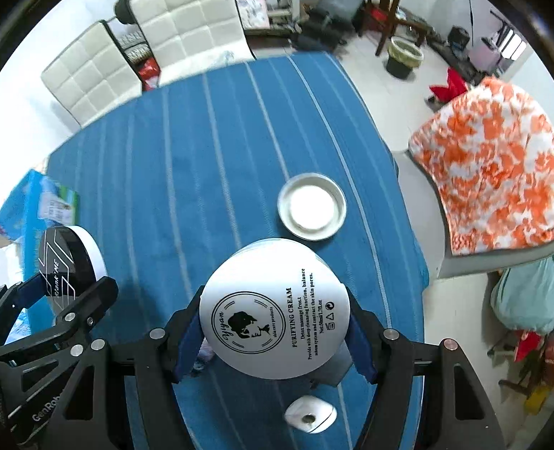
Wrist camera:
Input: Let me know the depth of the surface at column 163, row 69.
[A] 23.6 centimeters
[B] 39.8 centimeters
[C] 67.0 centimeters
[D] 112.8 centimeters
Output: C
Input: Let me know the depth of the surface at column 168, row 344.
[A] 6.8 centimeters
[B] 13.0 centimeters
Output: A
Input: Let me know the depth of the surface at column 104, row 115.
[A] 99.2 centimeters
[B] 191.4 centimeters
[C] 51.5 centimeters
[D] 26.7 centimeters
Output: D
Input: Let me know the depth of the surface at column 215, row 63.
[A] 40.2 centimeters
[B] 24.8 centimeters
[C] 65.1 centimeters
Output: C
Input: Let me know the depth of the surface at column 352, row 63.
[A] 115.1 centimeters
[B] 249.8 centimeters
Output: A
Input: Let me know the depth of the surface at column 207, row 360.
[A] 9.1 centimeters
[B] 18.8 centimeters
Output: B
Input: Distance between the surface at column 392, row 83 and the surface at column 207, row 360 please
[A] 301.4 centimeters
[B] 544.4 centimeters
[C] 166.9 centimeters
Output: C
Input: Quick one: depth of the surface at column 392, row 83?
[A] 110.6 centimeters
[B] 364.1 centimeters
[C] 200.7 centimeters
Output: A
